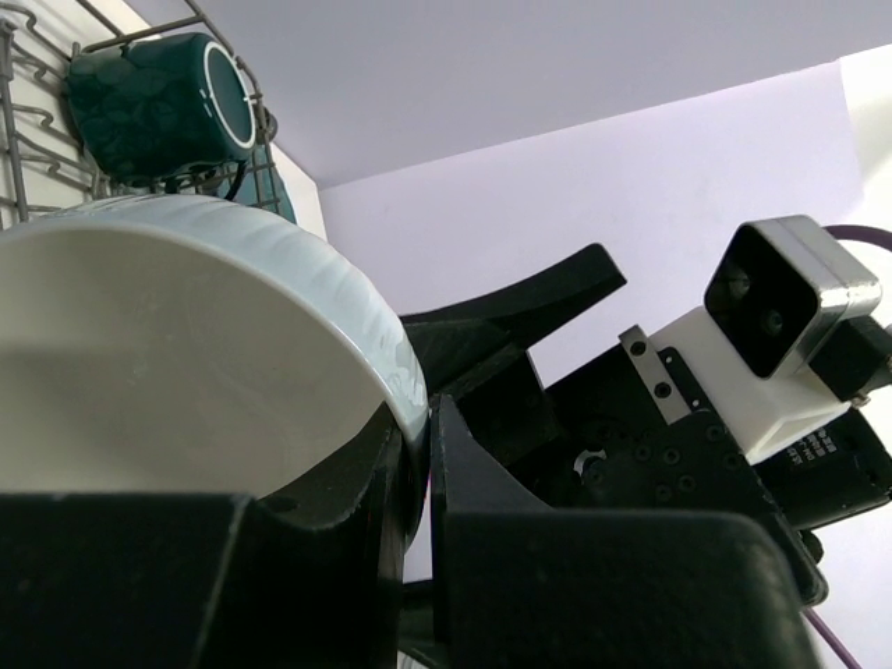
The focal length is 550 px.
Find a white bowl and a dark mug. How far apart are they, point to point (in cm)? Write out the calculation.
White bowl: at (193, 344), depth ~ 14.8 cm
Dark mug: at (162, 112), depth ~ 33.9 cm
Offset across the image ~ 18.0 cm
Depth offset = 33.9 - 14.8 = 19.1 cm
Straight-line distance = sqrt(offset across the image**2 + depth offset**2) = sqrt(18.0**2 + 19.1**2) = 26.2 cm
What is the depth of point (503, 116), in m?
0.823
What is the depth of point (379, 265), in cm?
94.0
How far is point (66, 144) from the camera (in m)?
0.333
